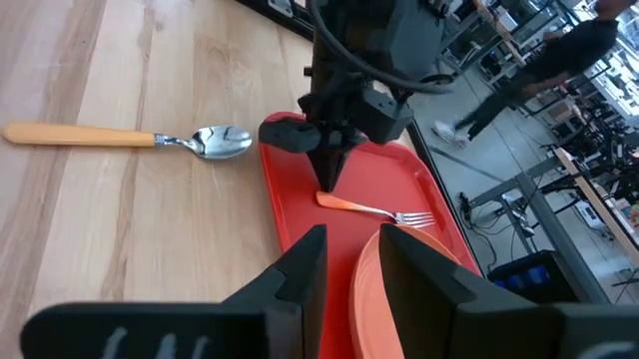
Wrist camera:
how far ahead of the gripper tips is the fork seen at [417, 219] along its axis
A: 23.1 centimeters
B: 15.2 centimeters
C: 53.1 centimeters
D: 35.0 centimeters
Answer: D: 35.0 centimeters
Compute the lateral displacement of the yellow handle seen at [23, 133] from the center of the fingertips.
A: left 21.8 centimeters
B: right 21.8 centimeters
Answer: A: left 21.8 centimeters
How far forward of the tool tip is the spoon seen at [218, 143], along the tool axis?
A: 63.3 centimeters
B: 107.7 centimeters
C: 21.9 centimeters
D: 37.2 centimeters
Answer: C: 21.9 centimeters
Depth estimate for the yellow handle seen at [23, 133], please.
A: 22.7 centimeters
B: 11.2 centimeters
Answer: A: 22.7 centimeters
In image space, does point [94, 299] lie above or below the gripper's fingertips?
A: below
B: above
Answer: A: below
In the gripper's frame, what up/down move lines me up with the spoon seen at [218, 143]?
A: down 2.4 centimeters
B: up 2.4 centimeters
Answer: A: down 2.4 centimeters
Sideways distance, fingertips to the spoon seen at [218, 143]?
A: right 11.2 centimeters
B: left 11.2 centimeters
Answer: B: left 11.2 centimeters
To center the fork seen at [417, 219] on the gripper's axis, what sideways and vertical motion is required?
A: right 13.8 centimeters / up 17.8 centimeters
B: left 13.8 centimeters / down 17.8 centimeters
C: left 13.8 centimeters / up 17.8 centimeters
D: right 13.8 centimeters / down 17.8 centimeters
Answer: D: right 13.8 centimeters / down 17.8 centimeters
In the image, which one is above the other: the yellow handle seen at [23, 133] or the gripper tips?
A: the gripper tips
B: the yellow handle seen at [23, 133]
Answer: B: the yellow handle seen at [23, 133]
